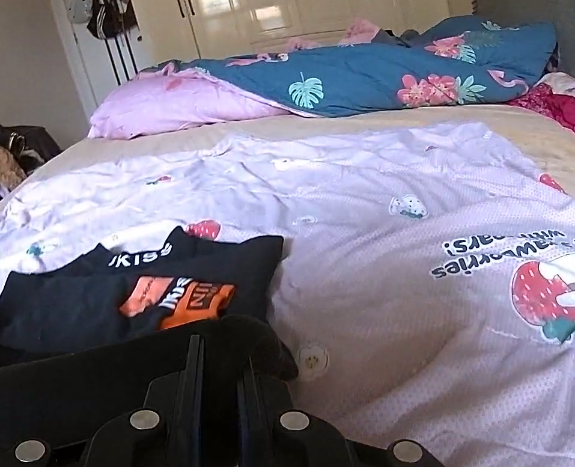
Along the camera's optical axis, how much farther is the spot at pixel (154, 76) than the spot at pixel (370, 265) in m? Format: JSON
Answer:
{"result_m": 0.99}
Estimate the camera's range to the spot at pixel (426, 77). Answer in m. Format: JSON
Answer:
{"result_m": 0.99}
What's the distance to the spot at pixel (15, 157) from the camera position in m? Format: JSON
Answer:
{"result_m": 1.81}
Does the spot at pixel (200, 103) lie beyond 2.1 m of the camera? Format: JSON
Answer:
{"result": false}
